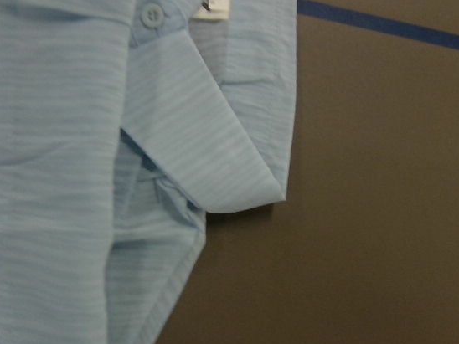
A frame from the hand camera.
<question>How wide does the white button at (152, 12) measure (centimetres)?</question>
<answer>Approximately 1.2 cm</answer>
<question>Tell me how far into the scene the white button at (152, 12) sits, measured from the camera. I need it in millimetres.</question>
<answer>Approximately 207 mm</answer>
